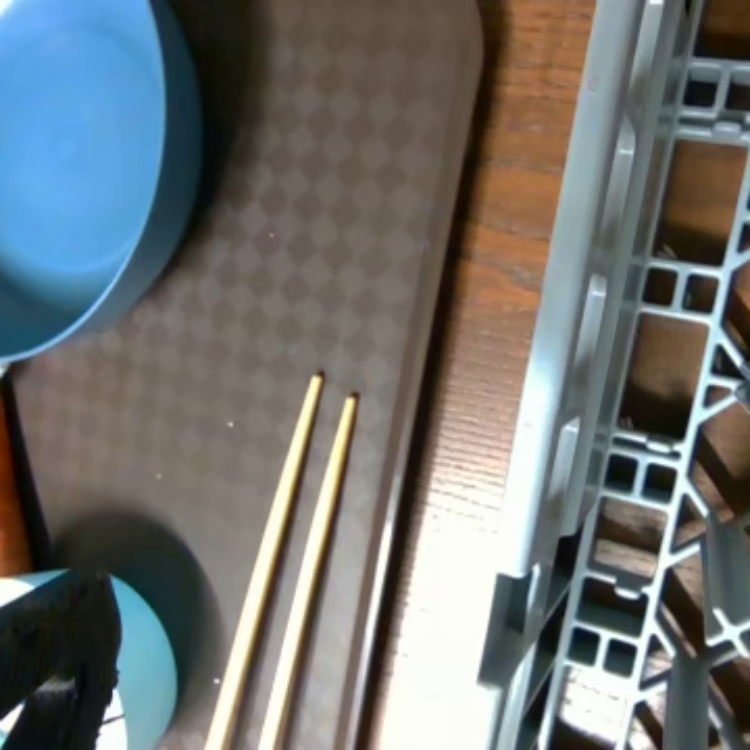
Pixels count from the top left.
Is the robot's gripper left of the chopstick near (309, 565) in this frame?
no
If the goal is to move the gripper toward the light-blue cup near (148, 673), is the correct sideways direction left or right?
left
